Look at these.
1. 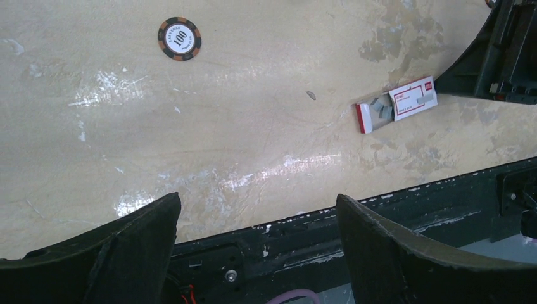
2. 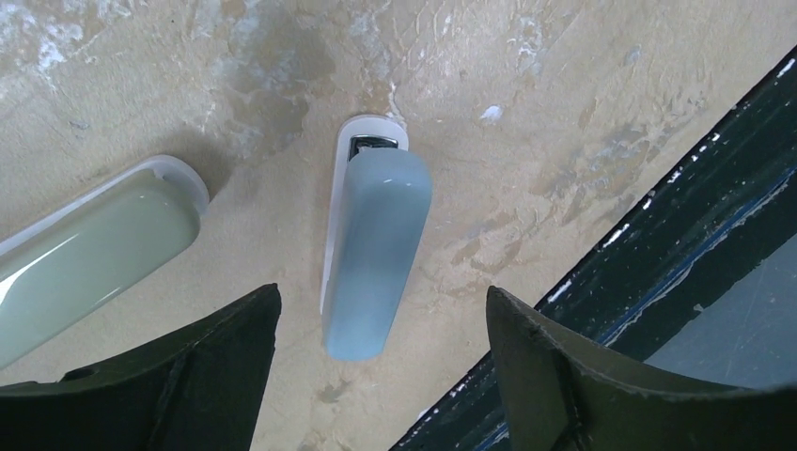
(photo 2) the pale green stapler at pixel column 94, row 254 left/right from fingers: left 92 millimetres
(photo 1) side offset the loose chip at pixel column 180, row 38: left 81 millimetres
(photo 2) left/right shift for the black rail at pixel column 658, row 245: right 161 millimetres
